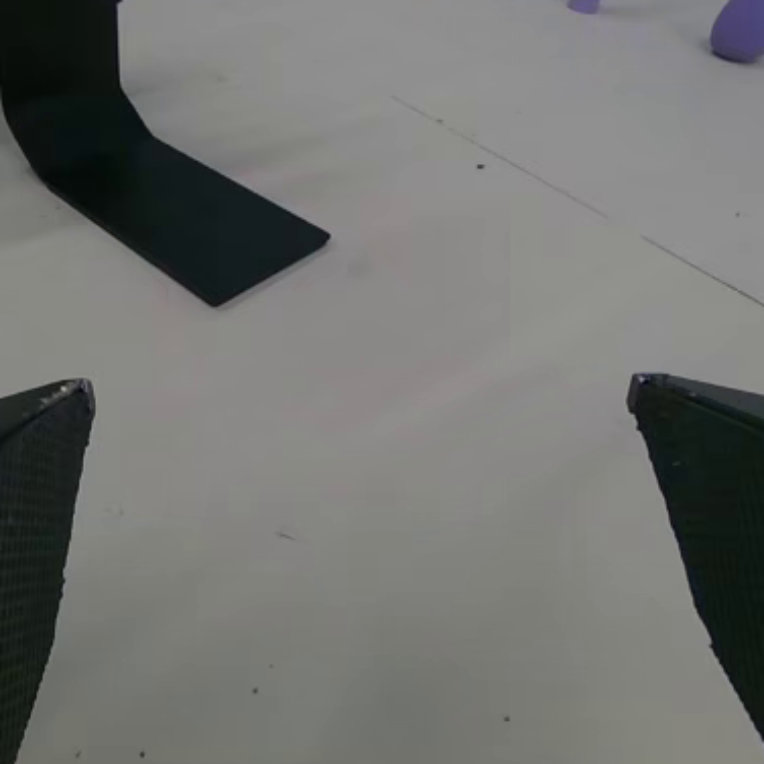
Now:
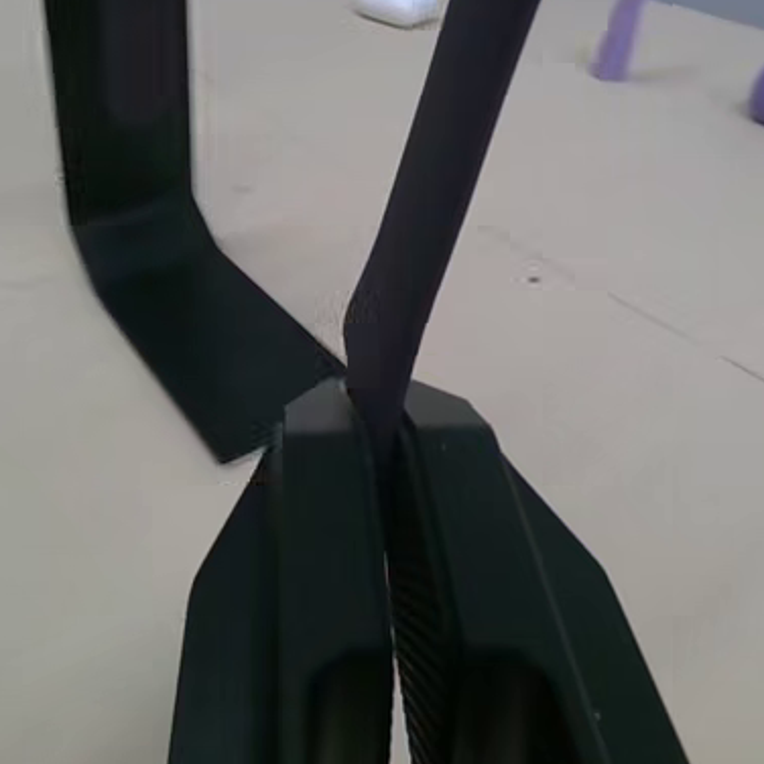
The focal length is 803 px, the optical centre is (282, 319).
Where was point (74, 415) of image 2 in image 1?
[49, 244]
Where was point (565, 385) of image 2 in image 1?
[496, 249]
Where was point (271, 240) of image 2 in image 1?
[242, 121]
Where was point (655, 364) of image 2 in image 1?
[580, 239]
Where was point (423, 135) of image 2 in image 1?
on the gripper
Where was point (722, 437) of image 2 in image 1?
[630, 298]
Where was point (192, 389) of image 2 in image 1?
[157, 228]
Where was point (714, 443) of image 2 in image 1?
[622, 302]
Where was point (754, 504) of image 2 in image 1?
[648, 349]
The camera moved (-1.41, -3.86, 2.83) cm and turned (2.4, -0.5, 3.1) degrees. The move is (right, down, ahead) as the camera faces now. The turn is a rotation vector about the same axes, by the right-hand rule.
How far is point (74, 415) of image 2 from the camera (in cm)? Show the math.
Same point in image 1: (49, 244)
Lens distortion: small
Corrected for the turn = (49, 244) rotated by (-2.4, 0.5, -3.1) degrees = (54, 290)
Parallax in y = 290 - 415 = -125 px
Pixels from centre = 290 - 319 = -29 px
Depth = (focal length * move down - pixels from centre * move ahead) / parallax = (803 * (-3.86) - (-29) * 2.83) / (-125) = (-3099.58 - (-82.07)) / (-125) = -3017.51 / (-125) = 24.1 cm
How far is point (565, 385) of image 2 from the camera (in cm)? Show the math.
Same point in image 1: (496, 249)
Lens distortion: small
Corrected for the turn = (496, 249) rotated by (-2.4, 0.5, -3.1) degrees = (500, 271)
Parallax in y = 271 - 385 = -114 px
Pixels from centre = 271 - 319 = -48 px
Depth = (focal length * move down - pixels from centre * move ahead) / parallax = (803 * (-3.86) - (-48) * 2.83) / (-114) = (-3099.58 - (-135.84)) / (-114) = -2963.74 / (-114) = 26.0 cm
